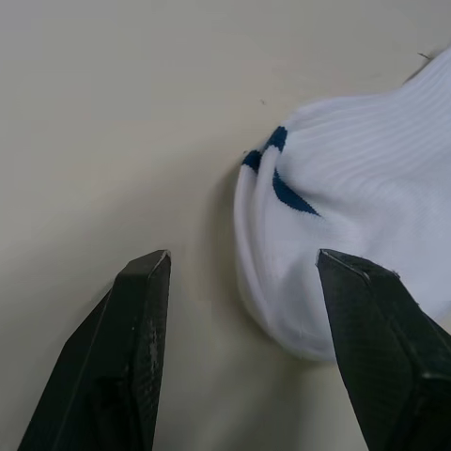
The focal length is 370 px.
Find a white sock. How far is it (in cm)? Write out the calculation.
Position in the image: (394, 178)
Edge pixels: (340, 99), (442, 317)
Apparent size = √((442 − 340)² + (317 − 99)²) = 241 px
Physical size ≈ 8.7 cm
Depth = focal length × physical size / apparent size = 370 × 8.7 / 241 = 13.4 cm
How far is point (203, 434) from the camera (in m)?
0.09
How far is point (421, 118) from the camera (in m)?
0.16
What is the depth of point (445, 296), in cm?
12.1
